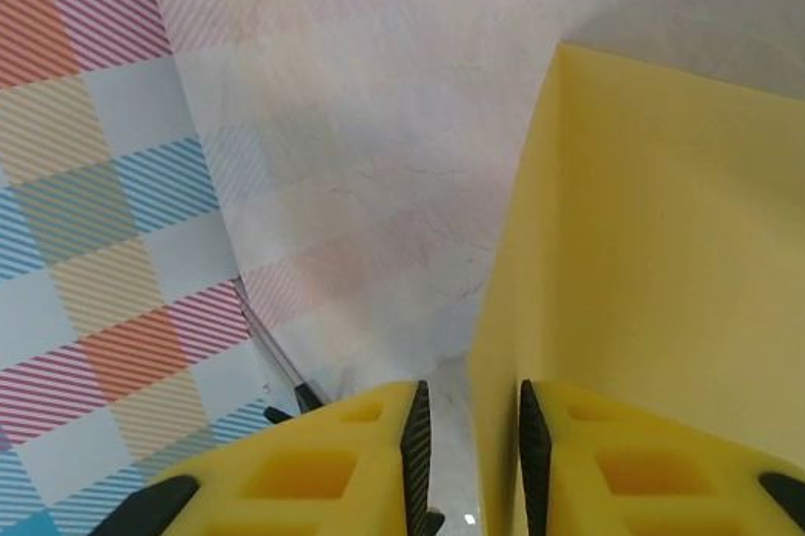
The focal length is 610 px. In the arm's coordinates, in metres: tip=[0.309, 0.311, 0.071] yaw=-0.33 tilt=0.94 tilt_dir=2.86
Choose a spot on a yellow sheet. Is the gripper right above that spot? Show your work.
Yellow sheet: pixel (728, 258)
Where the gripper would land: (701, 272)
Error right in the picture ~ 0.004 m
Error up in the picture ~ 0.006 m
Picture right, in the arm's axes = (cos(yaw), sin(yaw)) = (cos(-0.33), sin(-0.33)) = (0.946, -0.324)
Picture up, in the arm's axes = (-sin(yaw), cos(yaw)) = (0.324, 0.946)
Move = error right * picture right + error up * picture up = 0.004 * (0.946, -0.324) + 0.006 * (0.324, 0.946) = (0.006, 0.004) m
Goal = tip + move = (0.309, 0.311) + (0.006, 0.004) = (0.315, 0.315) m
Distance to move = sqrt(0.006**2 + 0.004**2) = 0.007 m
Lined up (within 0.02 m)? 0.007 < 0.02, so yes
